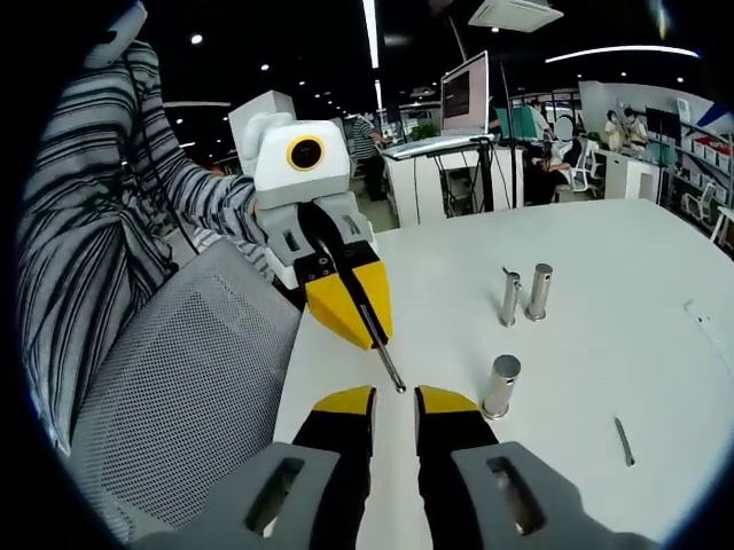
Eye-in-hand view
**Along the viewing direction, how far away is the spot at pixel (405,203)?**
81.4 inches.

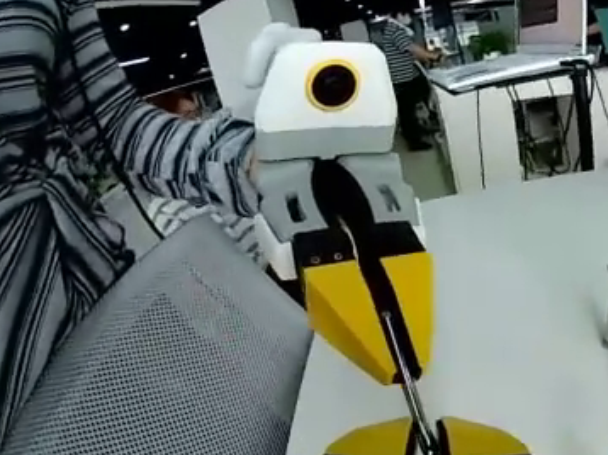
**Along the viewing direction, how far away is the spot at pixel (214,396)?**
10.2 inches.

